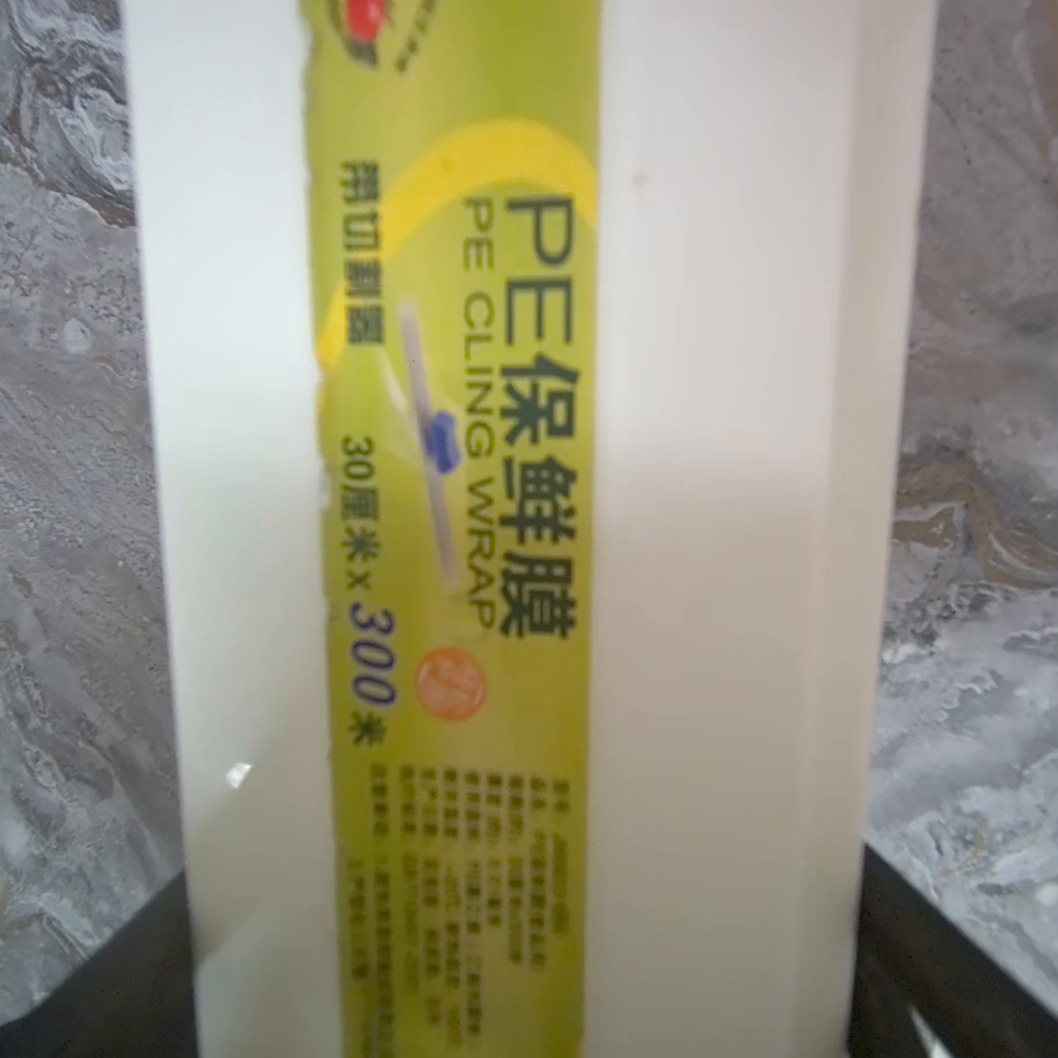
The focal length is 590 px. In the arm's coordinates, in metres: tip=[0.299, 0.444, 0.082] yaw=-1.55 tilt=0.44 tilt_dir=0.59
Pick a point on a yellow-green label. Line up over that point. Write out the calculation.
Yellow-green label: pixel (450, 90)
Going straight down, the gripper lands at: (541, 859)
Offset right in the picture ≈ -0.001 m
Offset up in the picture ≈ 0.093 m
Picture right, in the arm's axes = (cos(yaw), sin(yaw)) = (cos(-1.55), sin(-1.55)) = (0.021, -1.000)
Picture up, in the arm's axes = (-sin(yaw), cos(yaw)) = (1.000, 0.021)
Move = offset right × picture right + offset up × picture up = -0.001 × (0.021, -1.000) + 0.093 × (1.000, 0.021) = (0.093, 0.003) m
Goal = tip + move = (0.299, 0.444) + (0.093, 0.003) = (0.392, 0.447) m
Distance to move = √(0.093² + 0.003²) = 0.093 m
Lined up before moving (within 0.02 m)? 0.093 ≥ 0.02, so no
